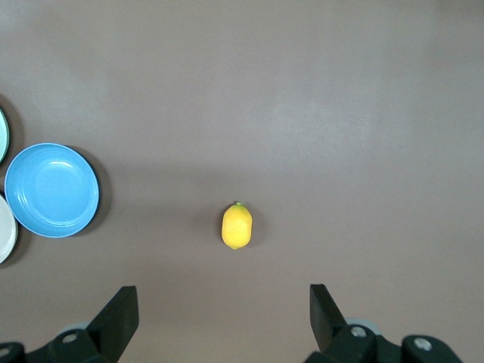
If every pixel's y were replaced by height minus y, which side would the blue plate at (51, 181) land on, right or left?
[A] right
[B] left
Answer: B
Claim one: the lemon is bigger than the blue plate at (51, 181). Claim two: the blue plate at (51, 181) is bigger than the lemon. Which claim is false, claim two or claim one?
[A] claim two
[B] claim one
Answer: B
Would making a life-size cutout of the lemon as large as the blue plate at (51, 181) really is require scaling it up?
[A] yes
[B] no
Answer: A
